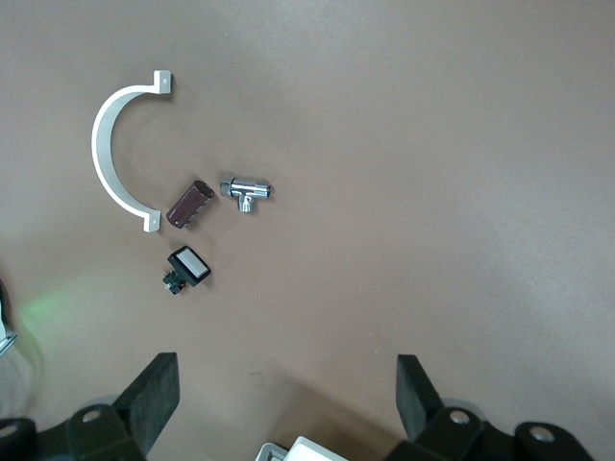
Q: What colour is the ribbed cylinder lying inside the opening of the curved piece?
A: It is a dark reddish brown.
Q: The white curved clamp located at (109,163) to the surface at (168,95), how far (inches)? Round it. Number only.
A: 5
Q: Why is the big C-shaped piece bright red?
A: It isn't red; it's white.
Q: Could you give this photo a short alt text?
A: A few small hardware parts lie scattered on a plain beige surface in front of a robot gripper's dark fingers.
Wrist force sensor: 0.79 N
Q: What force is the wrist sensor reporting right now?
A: 0.79 N
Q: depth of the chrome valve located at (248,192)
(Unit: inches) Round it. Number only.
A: 17
